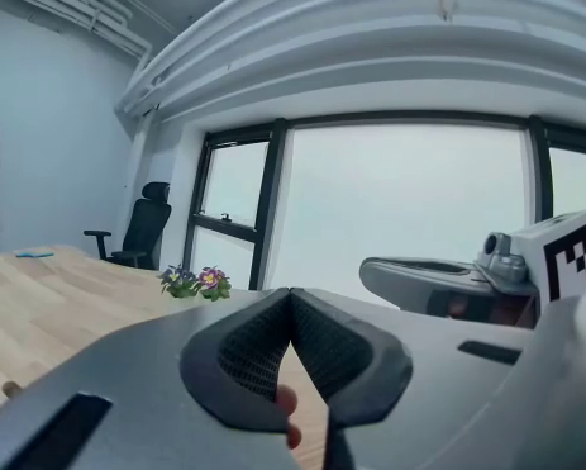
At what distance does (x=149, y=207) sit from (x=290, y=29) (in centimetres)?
163.1

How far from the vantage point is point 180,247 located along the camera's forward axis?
5.576 feet

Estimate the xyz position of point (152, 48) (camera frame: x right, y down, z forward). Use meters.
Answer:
(-1.614, -2.031, 1.205)

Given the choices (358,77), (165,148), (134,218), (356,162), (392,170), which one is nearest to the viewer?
(358,77)

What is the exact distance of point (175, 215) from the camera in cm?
157.6

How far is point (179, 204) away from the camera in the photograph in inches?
62.22

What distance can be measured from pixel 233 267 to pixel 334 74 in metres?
1.523

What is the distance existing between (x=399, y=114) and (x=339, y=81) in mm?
422

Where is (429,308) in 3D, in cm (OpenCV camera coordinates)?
(9.5, 5.5, 12.0)

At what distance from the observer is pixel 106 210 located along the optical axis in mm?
1700

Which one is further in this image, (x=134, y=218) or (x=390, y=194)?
(x=134, y=218)

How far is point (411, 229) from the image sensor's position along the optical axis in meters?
0.987

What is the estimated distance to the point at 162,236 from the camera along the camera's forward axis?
151.2 centimetres

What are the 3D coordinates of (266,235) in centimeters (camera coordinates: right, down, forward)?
(-18.1, 0.2, 130.5)

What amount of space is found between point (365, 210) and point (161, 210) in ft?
4.945

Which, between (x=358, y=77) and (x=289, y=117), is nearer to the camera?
(x=358, y=77)

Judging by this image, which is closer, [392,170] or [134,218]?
[392,170]

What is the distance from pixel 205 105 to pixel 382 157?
1451mm

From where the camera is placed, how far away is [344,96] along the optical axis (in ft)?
2.806

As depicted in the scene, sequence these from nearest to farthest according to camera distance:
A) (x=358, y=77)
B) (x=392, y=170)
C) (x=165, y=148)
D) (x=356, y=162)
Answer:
(x=358, y=77) < (x=392, y=170) < (x=356, y=162) < (x=165, y=148)

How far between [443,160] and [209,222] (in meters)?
1.787

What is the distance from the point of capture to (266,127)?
130.1 centimetres

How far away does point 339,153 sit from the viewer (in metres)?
1.144
